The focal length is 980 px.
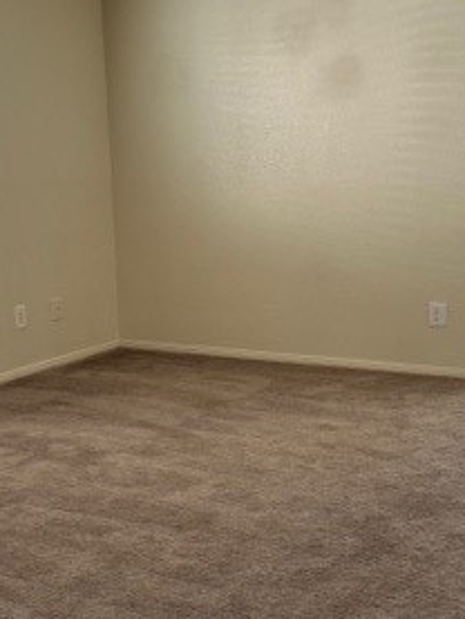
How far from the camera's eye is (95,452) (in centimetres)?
429

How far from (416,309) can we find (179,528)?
2.49 meters

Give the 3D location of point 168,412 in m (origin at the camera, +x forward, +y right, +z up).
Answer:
(4.89, -0.31, -0.51)

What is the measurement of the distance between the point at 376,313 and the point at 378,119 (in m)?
1.09

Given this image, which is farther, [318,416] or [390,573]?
[318,416]

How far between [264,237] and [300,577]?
317 centimetres

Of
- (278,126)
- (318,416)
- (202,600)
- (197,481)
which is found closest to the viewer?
(202,600)

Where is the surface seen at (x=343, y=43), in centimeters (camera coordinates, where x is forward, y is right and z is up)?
(542, 61, 147)

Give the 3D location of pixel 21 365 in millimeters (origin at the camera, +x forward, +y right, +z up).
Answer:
(5778, -1224, -325)

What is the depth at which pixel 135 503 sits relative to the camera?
12.0 feet

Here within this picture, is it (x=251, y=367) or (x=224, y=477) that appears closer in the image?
(x=224, y=477)

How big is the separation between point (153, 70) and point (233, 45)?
590 millimetres

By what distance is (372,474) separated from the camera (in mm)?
3860

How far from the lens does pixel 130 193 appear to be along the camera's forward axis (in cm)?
634

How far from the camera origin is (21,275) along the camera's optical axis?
5.71 m

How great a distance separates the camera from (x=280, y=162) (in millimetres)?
5750

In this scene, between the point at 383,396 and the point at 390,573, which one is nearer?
the point at 390,573

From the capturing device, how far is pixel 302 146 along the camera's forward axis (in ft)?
18.6

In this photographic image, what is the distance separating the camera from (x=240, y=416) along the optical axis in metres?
4.75

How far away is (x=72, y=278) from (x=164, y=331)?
0.70 meters

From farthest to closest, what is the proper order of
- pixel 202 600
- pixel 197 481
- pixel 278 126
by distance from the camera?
pixel 278 126 > pixel 197 481 > pixel 202 600

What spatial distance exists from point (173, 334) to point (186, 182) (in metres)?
0.98

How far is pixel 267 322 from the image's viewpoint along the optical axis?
5969mm
